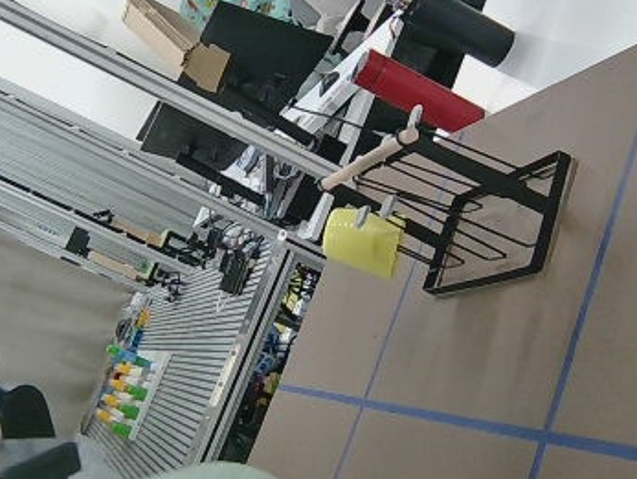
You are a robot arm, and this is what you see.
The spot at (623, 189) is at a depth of 29 in.
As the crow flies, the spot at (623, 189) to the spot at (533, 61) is 23 in.
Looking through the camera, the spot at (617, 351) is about 25 in away.
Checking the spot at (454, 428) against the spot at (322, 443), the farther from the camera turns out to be the spot at (322, 443).
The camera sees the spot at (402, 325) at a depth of 40 in.
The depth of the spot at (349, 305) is 48 in.
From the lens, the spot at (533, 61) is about 50 in away.
